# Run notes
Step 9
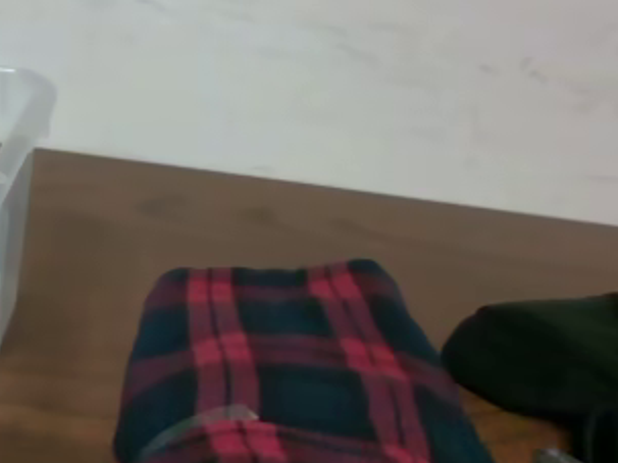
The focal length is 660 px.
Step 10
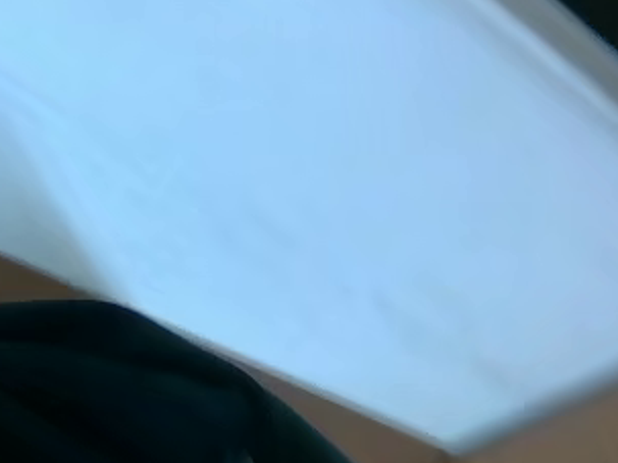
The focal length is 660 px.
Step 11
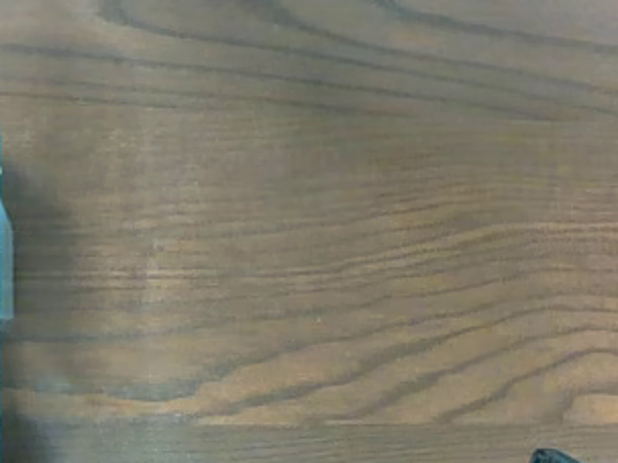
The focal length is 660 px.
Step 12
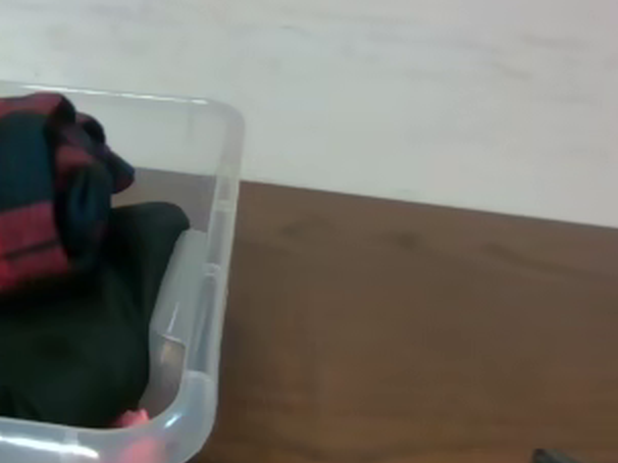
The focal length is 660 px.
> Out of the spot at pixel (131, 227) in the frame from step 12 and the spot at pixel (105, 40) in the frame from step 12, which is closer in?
the spot at pixel (131, 227) in the frame from step 12
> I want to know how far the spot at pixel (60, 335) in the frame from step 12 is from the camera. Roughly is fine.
9 in
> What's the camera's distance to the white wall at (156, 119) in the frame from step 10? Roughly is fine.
17 in
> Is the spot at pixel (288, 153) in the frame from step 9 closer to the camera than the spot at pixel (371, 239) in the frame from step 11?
no
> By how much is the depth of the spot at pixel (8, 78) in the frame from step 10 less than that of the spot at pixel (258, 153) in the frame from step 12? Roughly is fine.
8 in
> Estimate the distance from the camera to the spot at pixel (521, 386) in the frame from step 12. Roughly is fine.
16 in
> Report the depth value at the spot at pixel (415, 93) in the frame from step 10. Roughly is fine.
18 in
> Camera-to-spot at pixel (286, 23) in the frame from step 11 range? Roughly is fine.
17 in
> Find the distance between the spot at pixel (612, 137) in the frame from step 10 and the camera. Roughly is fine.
20 in
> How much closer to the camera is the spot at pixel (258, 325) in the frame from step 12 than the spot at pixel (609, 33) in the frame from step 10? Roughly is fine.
4 in
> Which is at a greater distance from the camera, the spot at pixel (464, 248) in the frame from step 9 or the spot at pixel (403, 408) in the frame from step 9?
the spot at pixel (464, 248) in the frame from step 9
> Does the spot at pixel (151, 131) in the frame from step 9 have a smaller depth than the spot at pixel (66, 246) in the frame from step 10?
no
